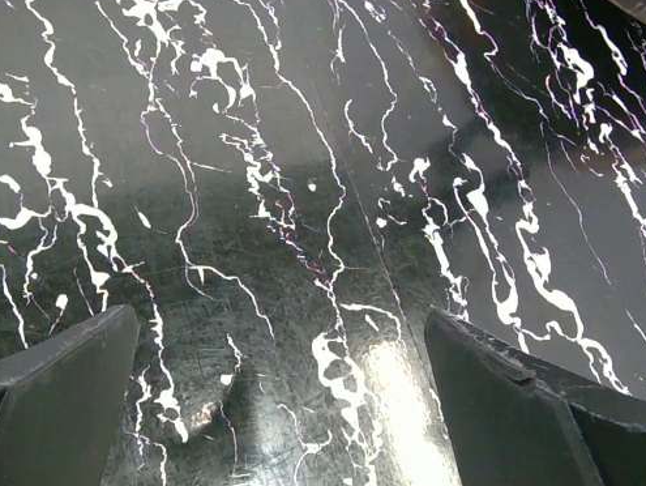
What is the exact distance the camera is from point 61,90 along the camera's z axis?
0.905ft

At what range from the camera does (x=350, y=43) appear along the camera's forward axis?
1.196ft

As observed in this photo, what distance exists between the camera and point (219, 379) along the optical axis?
256mm

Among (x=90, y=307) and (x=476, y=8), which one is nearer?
(x=90, y=307)

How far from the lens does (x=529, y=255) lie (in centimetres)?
35.9

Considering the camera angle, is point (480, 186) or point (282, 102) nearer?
point (282, 102)

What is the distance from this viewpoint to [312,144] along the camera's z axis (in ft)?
1.065

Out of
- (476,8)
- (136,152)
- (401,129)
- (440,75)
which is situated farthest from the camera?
(476,8)

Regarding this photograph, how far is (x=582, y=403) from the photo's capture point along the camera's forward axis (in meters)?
0.085

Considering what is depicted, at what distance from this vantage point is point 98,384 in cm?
11.7

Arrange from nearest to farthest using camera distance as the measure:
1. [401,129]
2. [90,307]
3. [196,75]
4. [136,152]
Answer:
1. [90,307]
2. [136,152]
3. [196,75]
4. [401,129]

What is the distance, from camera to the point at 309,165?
318 millimetres

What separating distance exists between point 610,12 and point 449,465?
17.41 inches

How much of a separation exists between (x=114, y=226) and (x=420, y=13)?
0.938 ft

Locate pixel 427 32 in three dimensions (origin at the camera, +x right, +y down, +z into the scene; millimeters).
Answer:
(79, -160, 397)

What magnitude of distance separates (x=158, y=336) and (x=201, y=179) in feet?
0.304

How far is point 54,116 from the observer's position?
0.883 feet

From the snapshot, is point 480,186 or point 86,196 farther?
point 480,186

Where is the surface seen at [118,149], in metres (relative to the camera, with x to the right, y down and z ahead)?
(-0.114, -0.052, 0.276)

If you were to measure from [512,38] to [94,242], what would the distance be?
36.4cm

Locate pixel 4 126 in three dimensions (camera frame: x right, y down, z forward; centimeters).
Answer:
(-16.8, -6.2, 25.8)

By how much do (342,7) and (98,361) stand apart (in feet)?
1.089

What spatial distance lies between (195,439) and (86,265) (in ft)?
0.336
